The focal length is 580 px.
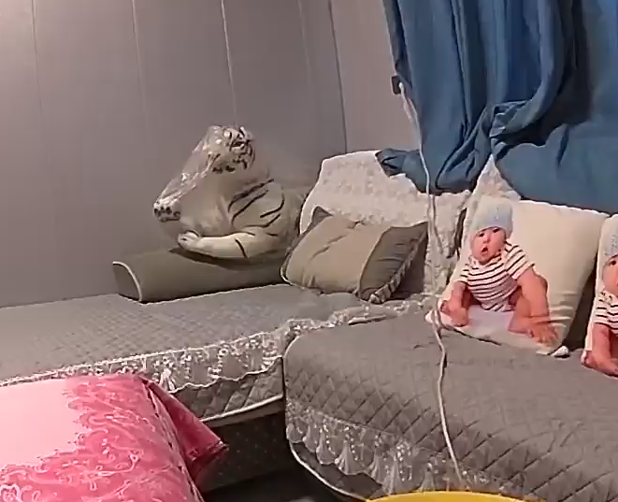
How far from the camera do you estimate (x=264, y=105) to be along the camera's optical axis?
2.48m

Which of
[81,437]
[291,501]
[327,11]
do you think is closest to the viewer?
[81,437]

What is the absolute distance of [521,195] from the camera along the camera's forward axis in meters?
1.54

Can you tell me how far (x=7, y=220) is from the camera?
1.88 meters

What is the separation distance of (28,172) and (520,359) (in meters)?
1.73

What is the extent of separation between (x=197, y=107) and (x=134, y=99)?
0.27 m

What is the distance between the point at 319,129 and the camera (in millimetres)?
2653

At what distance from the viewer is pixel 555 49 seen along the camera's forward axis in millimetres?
1522

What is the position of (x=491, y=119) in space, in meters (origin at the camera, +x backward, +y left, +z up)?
(-1.785, -0.601, 0.444)

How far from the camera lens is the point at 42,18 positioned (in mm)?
1918

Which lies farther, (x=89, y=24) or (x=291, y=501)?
(x=89, y=24)

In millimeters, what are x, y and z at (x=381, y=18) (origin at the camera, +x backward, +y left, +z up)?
(-2407, -358, 1040)

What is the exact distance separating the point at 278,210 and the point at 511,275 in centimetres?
112.7

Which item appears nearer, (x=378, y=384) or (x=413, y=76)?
(x=378, y=384)

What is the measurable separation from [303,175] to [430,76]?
0.69 metres

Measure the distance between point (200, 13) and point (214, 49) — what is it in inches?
6.76

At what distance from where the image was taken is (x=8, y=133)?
1.87m

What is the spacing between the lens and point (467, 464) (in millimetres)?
866

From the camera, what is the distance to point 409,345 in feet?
4.10

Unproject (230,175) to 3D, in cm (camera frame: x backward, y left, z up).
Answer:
(-209.9, 28.0, 28.2)

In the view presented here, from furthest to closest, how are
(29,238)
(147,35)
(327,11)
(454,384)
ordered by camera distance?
(327,11), (147,35), (29,238), (454,384)

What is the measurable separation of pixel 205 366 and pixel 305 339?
0.815ft

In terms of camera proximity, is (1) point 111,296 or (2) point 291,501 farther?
(1) point 111,296
